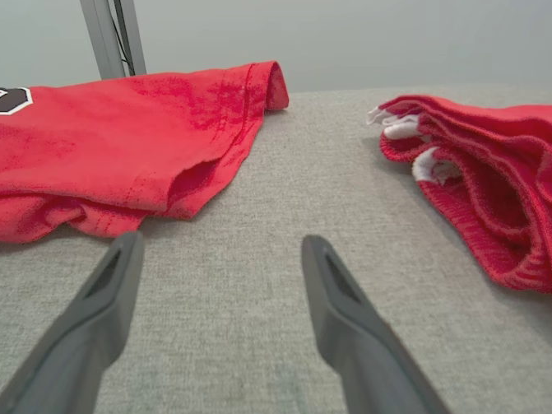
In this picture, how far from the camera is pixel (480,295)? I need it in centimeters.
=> approximately 16.5 cm
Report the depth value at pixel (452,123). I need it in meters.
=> approximately 0.184 m
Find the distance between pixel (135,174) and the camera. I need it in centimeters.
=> approximately 17.3 cm
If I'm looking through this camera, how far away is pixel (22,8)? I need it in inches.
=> approximately 20.3 in
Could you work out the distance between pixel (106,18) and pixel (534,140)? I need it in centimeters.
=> approximately 57.1 cm
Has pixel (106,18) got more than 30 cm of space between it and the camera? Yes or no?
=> yes
